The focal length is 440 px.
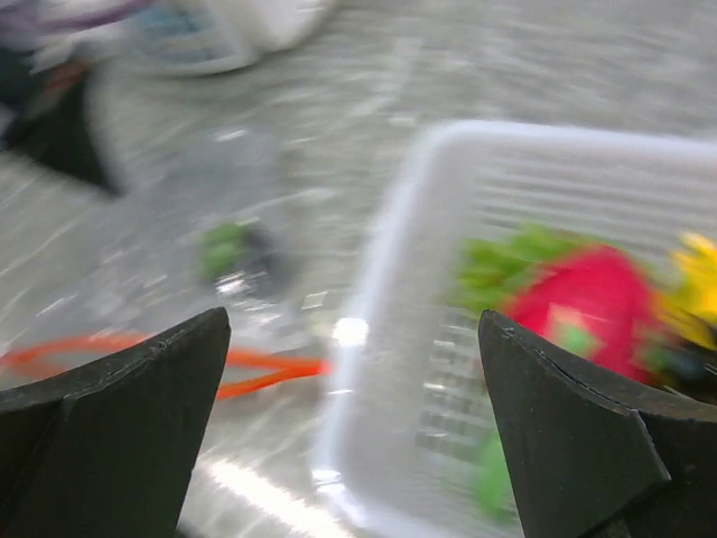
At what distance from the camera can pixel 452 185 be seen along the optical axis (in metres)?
0.320

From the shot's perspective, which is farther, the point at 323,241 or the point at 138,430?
the point at 323,241

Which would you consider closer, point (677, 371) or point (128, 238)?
point (677, 371)

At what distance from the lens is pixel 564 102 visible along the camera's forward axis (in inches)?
16.72

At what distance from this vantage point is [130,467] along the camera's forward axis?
0.090 meters

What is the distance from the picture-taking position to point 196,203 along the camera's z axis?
46.0 cm

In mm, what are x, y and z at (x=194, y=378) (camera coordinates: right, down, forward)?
(-48, 31, 122)

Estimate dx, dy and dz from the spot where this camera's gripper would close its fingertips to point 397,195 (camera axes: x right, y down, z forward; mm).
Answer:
(25, -66, 144)

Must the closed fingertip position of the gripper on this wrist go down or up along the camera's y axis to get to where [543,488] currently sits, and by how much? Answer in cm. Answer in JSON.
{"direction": "down", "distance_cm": 3.0}

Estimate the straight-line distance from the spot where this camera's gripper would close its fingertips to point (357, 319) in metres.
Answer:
0.110

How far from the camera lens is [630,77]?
0.422 metres

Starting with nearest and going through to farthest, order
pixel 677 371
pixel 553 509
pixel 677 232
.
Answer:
1. pixel 553 509
2. pixel 677 371
3. pixel 677 232

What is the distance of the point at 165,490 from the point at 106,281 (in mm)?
400

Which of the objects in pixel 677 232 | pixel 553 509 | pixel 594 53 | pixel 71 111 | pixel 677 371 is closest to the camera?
pixel 553 509

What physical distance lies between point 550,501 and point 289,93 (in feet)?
1.620

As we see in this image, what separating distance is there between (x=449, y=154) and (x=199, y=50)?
1.181ft

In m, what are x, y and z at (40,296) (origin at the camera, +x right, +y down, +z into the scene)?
(-0.337, 0.031, 0.449)

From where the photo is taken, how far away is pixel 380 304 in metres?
0.268

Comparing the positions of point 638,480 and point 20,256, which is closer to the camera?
point 638,480

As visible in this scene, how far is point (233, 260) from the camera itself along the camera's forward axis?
42.1 cm

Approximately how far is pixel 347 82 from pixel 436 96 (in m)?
0.103

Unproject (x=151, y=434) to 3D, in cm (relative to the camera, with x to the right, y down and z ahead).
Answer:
(-4.9, 3.8, 9.9)

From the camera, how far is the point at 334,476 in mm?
221

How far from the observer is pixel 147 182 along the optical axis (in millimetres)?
487

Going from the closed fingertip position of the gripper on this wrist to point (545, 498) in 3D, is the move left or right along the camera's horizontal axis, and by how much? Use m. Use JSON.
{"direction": "right", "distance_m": 0.044}

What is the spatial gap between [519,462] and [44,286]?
0.509 metres

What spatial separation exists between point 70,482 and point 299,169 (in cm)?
40.4
